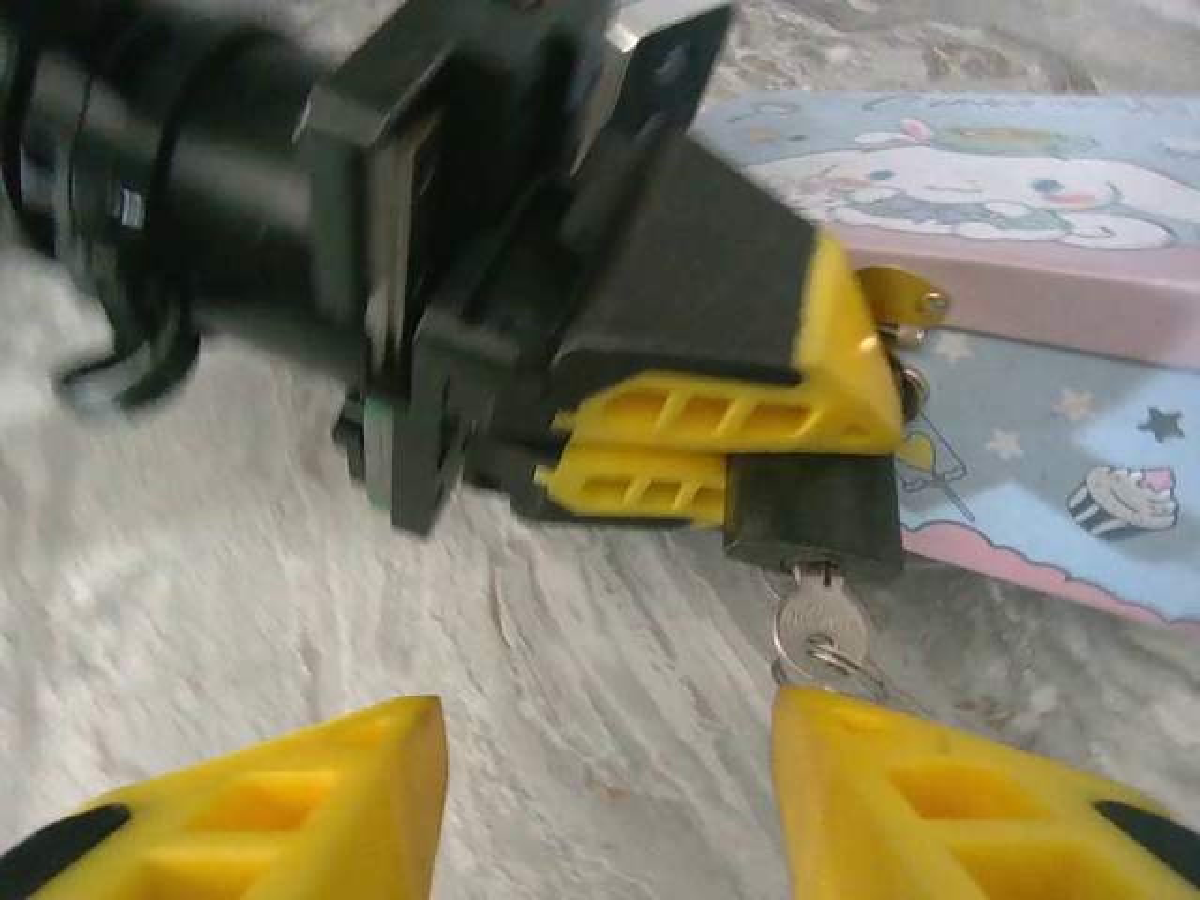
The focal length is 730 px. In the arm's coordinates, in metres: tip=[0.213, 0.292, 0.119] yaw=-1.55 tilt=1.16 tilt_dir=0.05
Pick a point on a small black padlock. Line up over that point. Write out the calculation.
Small black padlock: at (810, 510)
Spot straight below the gripper: (645, 890)
Offset right in the picture ≈ 0.035 m
Offset up in the picture ≈ 0.041 m
Picture right, in the arm's axes = (cos(yaw), sin(yaw)) = (cos(-1.55), sin(-1.55)) = (0.021, -1.000)
Picture up, in the arm's axes = (-sin(yaw), cos(yaw)) = (1.000, 0.021)
Move = offset right × picture right + offset up × picture up = 0.035 × (0.021, -1.000) + 0.041 × (1.000, 0.021) = (0.042, -0.034) m
Goal = tip + move = (0.213, 0.292) + (0.042, -0.034) = (0.255, 0.258) m
Distance to move = √(0.042² + (-0.034)²) = 0.054 m
Already lined up (within 0.02 m)? 0.054 ≥ 0.02, so no
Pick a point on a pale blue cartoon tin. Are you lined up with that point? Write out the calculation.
Pale blue cartoon tin: at (1013, 338)
Spot straight below the gripper: (645, 890)
Offset right in the picture ≈ 0.076 m
Offset up in the picture ≈ 0.069 m
Picture right, in the arm's axes = (cos(yaw), sin(yaw)) = (cos(-1.55), sin(-1.55)) = (0.021, -1.000)
Picture up, in the arm's axes = (-sin(yaw), cos(yaw)) = (1.000, 0.021)
Move = offset right × picture right + offset up × picture up = 0.076 × (0.021, -1.000) + 0.069 × (1.000, 0.021) = (0.071, -0.075) m
Goal = tip + move = (0.213, 0.292) + (0.071, -0.075) = (0.284, 0.217) m
Distance to move = √(0.071² + (-0.075)²) = 0.103 m
Lined up (within 0.02 m)? 0.103 ≥ 0.02, so no
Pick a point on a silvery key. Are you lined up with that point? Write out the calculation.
Silvery key: at (810, 619)
Spot straight below the gripper: (645, 890)
Offset right in the picture ≈ 0.033 m
Offset up in the picture ≈ 0.025 m
Picture right, in the arm's axes = (cos(yaw), sin(yaw)) = (cos(-1.55), sin(-1.55)) = (0.021, -1.000)
Picture up, in the arm's axes = (-sin(yaw), cos(yaw)) = (1.000, 0.021)
Move = offset right × picture right + offset up × picture up = 0.033 × (0.021, -1.000) + 0.025 × (1.000, 0.021) = (0.026, -0.032) m
Goal = tip + move = (0.213, 0.292) + (0.026, -0.032) = (0.239, 0.260) m
Distance to move = √(0.026² + (-0.032)²) = 0.041 m
Lined up (within 0.02 m)? 0.041 ≥ 0.02, so no
